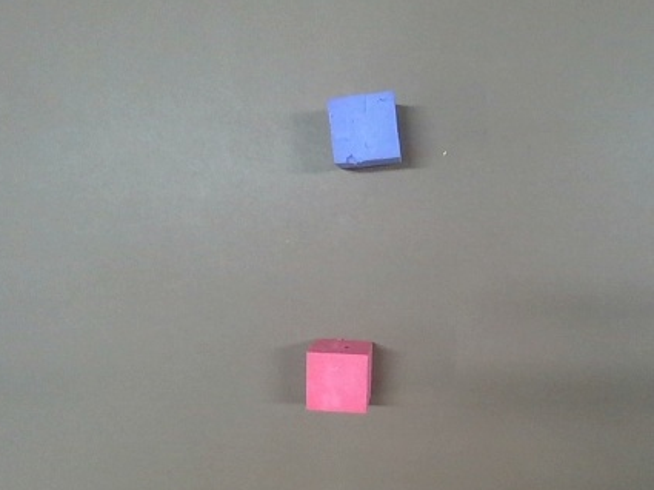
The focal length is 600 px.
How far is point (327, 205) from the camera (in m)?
0.609
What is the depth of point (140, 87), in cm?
59.6
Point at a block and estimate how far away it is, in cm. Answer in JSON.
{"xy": [340, 362], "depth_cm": 57.4}
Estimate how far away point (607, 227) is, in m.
0.603
